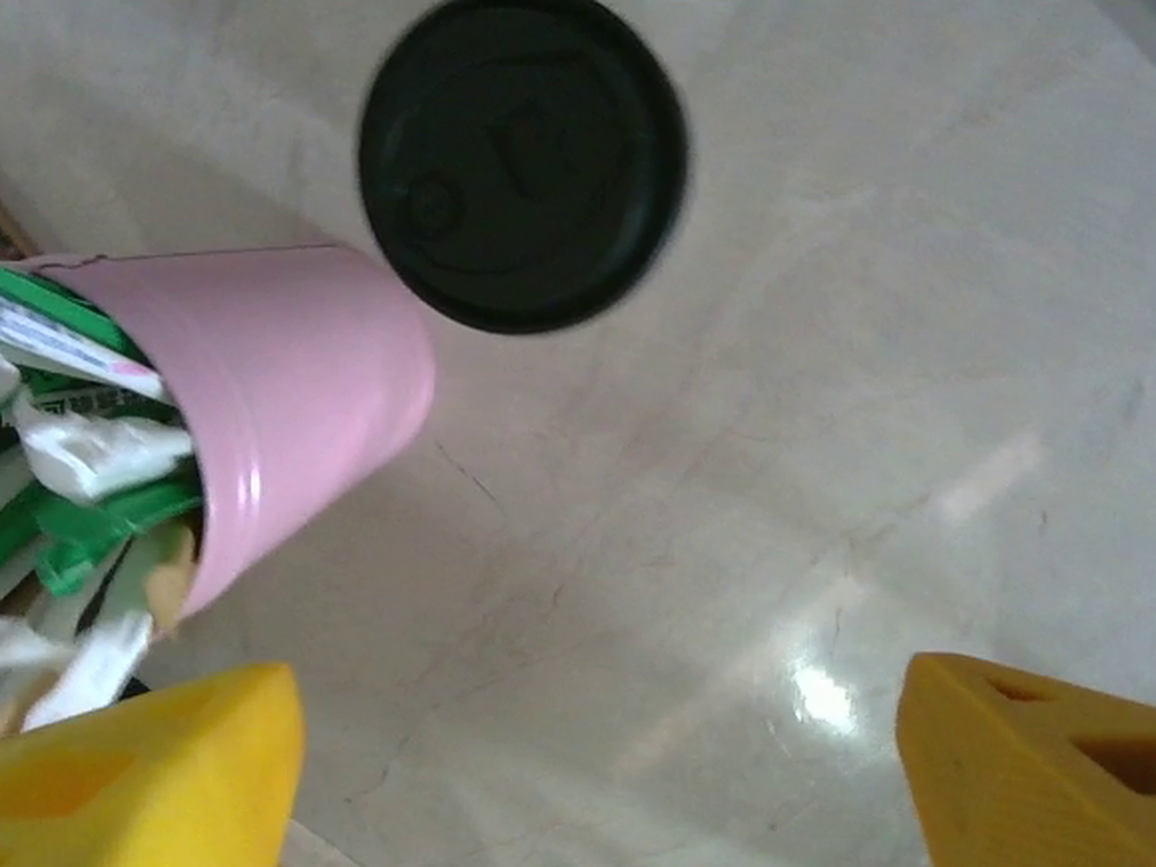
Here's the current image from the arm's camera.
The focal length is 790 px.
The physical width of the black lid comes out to 0.08 m.
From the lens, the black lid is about 0.19 m away.
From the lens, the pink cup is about 0.23 m away.
